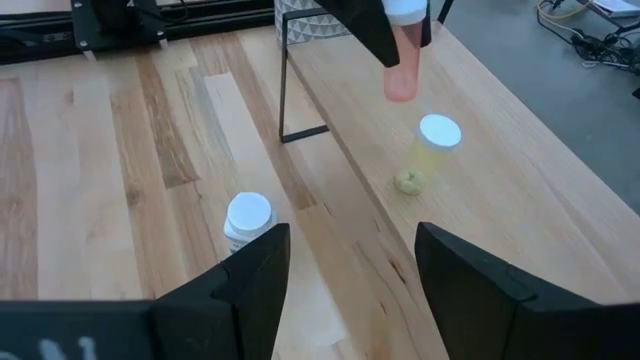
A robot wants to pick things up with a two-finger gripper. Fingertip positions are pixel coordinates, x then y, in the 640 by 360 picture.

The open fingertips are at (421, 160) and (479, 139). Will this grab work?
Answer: No

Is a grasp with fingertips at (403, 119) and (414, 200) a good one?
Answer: Yes

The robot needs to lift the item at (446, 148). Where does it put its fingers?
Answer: [[392, 142], [456, 175]]

